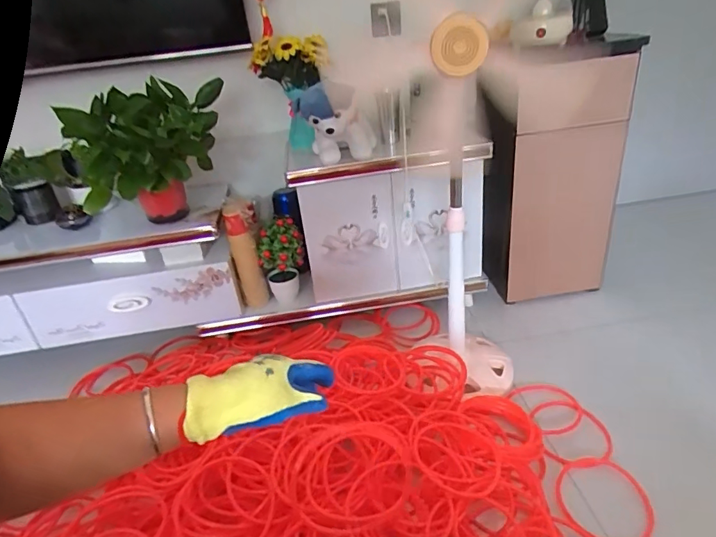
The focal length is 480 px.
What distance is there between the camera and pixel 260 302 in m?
1.402

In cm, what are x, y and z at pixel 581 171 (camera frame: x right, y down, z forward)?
(63.5, -27.6, 135.6)

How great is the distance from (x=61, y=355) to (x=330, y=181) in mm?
934

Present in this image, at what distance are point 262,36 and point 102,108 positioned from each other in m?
0.425

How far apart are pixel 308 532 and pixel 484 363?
595 millimetres

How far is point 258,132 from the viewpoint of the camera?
134.0 cm

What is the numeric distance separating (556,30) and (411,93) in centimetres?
40.2

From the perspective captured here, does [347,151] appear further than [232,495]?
Yes

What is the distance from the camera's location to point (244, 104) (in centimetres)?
131.0

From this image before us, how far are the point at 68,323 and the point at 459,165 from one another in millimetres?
1153

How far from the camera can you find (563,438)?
3.358 ft

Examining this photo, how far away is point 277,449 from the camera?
919 millimetres

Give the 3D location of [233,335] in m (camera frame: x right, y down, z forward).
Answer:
(-0.361, 0.193, 1.379)

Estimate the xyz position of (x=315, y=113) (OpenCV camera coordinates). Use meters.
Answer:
(-0.097, -0.353, 1.084)

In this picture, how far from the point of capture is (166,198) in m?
1.209

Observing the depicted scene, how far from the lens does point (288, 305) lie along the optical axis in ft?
4.574

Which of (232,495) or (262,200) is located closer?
(232,495)

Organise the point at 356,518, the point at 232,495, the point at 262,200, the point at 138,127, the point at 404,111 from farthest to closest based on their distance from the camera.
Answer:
the point at 262,200
the point at 404,111
the point at 138,127
the point at 232,495
the point at 356,518

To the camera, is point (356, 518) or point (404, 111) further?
point (404, 111)

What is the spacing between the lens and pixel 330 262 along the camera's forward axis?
1329mm

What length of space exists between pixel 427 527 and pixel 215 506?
0.387 metres

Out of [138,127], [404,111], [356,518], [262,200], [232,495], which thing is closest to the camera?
[356,518]

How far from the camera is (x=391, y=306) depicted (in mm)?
1402
